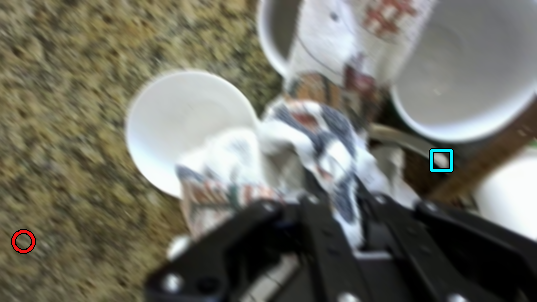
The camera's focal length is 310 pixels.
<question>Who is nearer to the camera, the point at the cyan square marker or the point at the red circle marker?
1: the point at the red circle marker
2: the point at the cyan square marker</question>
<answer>2</answer>
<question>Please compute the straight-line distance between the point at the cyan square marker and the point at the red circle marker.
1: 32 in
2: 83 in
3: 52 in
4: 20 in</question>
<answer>4</answer>
